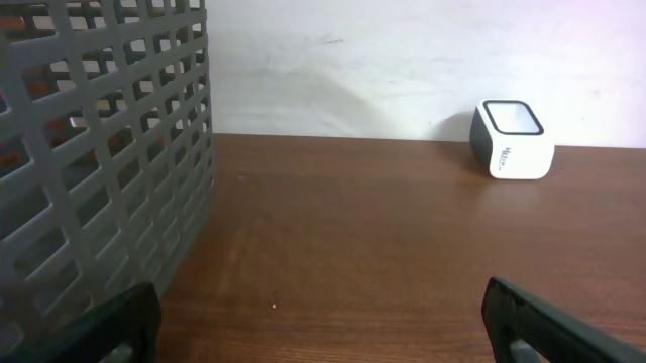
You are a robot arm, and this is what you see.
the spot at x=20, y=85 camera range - 12.8 centimetres
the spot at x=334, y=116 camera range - 61.8 centimetres
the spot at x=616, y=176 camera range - 50.8 centimetres
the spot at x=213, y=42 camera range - 57.0 centimetres
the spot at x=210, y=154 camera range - 36.2 centimetres
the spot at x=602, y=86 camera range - 55.3 centimetres
